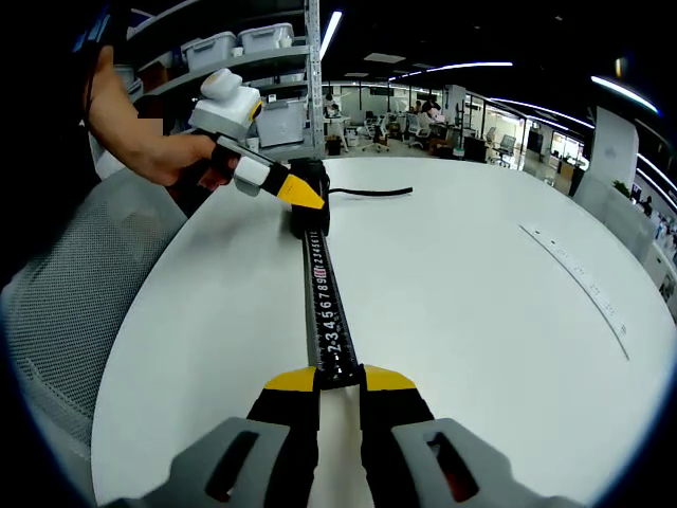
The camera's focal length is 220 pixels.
How far away from the viewer does the numbered blade seen at 322,307 sit in cm? Answer: The z-distance from the camera to the numbered blade seen at 322,307 is 15.6cm.
The case seen at 311,222: less than 10cm from camera? Answer: nope
The point at 355,78 vs the point at 221,270: how much deeper into the scene is the first in cm? Answer: The depth of the point at 355,78 exceeds that of the point at 221,270 by 430.9cm.
Say which is nearer to the lens: the point at 433,116 or the point at 332,207. Answer: Between the point at 433,116 and the point at 332,207, the one closer to the camera is the point at 332,207.
